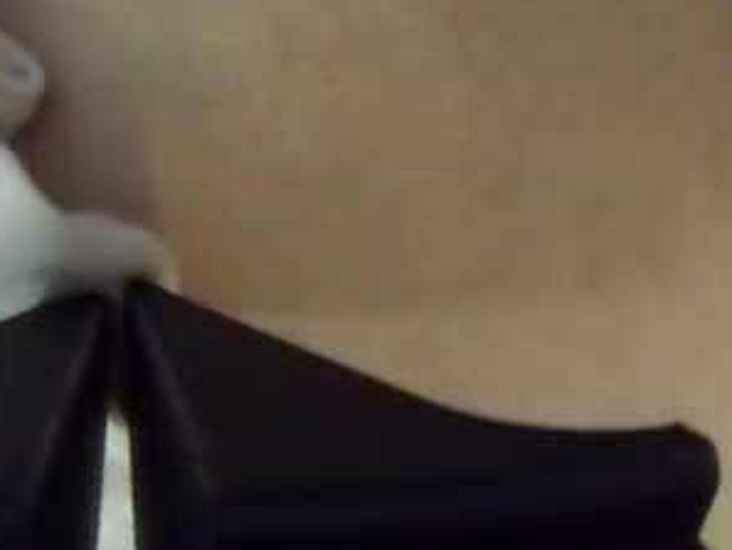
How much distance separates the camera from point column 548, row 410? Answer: The distance from the camera to point column 548, row 410 comes out to 13.2 cm.
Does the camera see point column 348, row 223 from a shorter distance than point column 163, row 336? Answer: No.
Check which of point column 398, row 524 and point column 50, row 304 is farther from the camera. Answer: As for point column 398, row 524 and point column 50, row 304, the farther away is point column 50, row 304.
